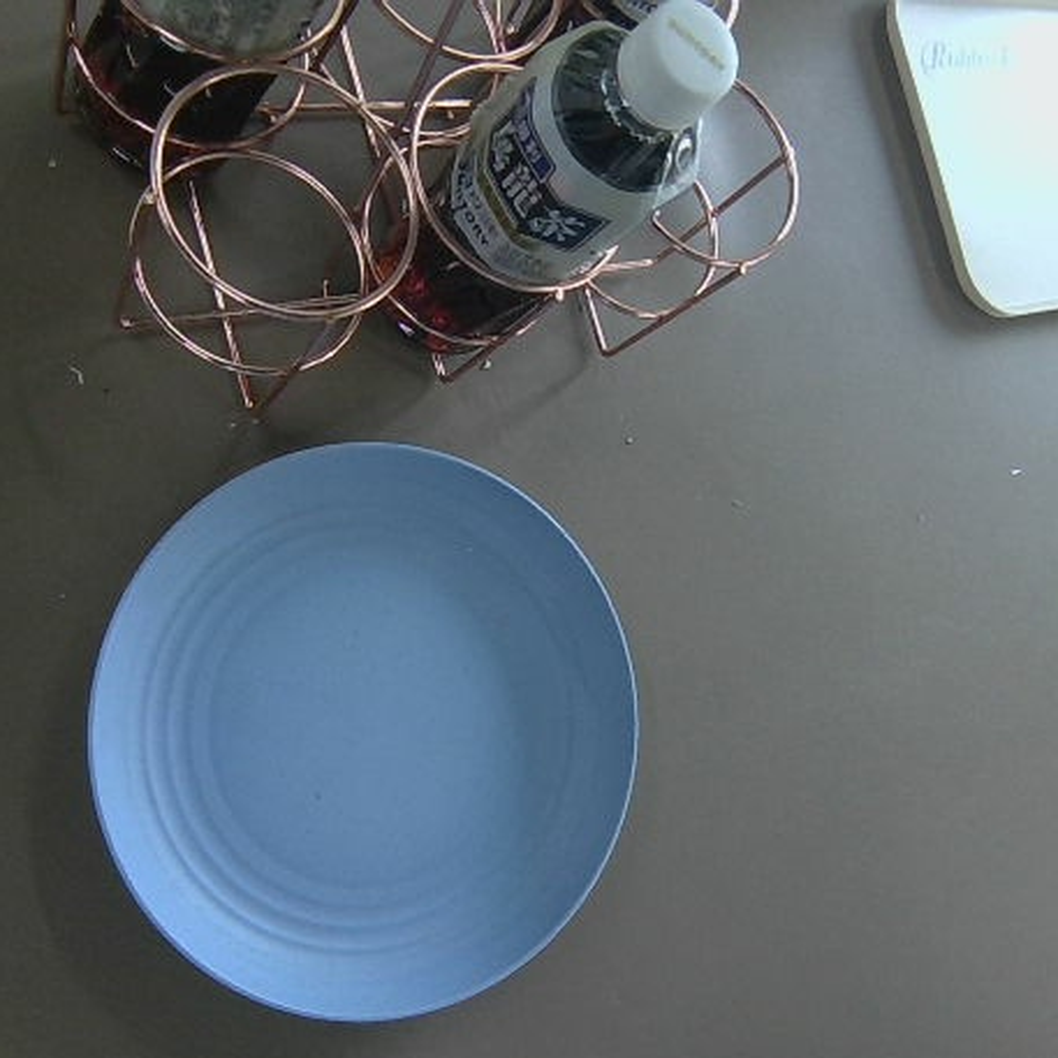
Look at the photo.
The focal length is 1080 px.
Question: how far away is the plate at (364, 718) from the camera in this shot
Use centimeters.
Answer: 44.6

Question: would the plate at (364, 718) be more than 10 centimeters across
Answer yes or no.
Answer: Yes.

